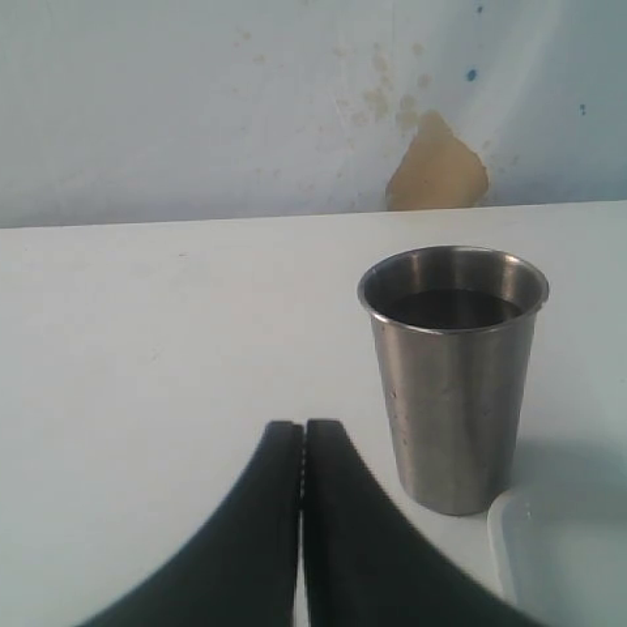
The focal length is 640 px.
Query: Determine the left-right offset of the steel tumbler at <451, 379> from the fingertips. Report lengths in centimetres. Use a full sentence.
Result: The lateral move that lines the hand up with the steel tumbler at <451, 379> is 7.0 centimetres right.
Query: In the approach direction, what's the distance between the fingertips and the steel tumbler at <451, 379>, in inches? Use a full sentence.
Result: The fingertips would draw level with the steel tumbler at <451, 379> after a forward move of 6.2 inches.
